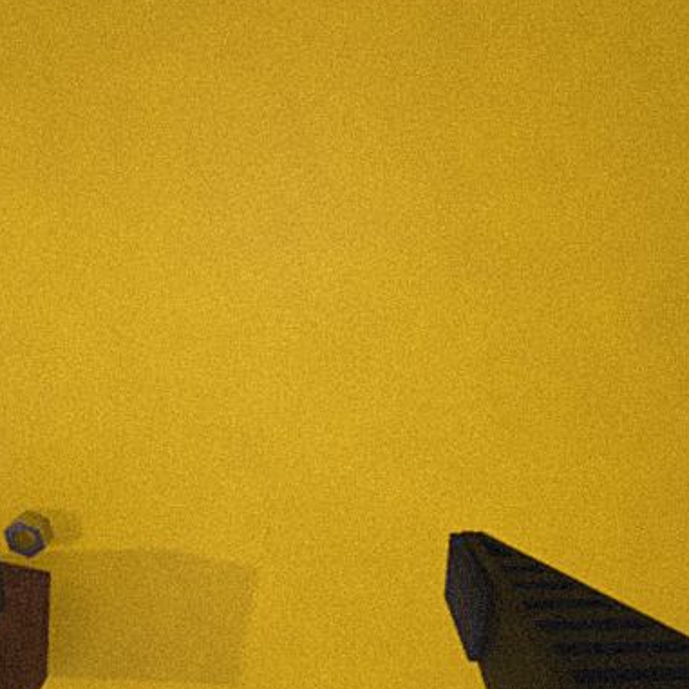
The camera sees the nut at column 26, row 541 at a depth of 0.26 m.
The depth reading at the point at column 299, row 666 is 0.28 m.
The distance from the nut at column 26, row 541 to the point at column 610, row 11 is 0.28 m.
